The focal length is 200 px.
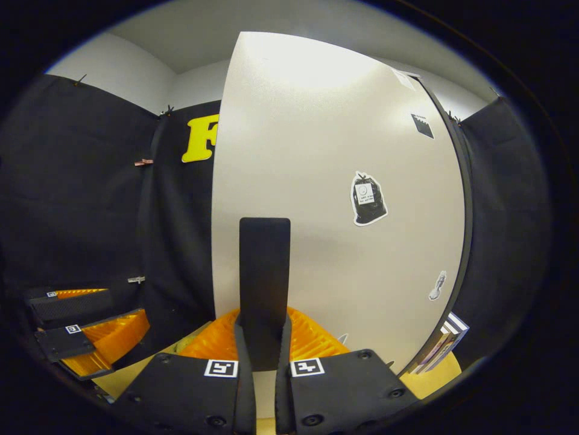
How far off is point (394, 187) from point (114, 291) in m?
1.069

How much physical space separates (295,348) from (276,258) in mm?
61

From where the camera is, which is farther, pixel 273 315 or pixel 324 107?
pixel 324 107

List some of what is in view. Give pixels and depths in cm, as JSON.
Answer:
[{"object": "handle", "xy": [264, 284], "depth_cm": 11.0}]

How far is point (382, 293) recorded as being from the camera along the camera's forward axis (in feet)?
0.504

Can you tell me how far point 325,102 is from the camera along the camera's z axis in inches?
6.69

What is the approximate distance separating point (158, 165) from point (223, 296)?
3.176 ft

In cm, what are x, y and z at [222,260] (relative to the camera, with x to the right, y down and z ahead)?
(-5.4, 4.0, 14.6)

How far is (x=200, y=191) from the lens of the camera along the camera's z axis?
30.41 inches

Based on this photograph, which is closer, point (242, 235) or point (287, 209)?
point (242, 235)

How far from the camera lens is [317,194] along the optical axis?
0.158 metres

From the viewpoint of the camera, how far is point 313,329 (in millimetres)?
101

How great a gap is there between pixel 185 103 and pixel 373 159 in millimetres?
1384

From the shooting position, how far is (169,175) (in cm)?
78.4

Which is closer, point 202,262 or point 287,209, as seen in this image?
point 287,209

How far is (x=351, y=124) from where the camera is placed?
16.9 cm

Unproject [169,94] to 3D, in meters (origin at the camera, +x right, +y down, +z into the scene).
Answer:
(-0.867, -1.097, 0.978)

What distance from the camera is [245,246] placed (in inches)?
4.38
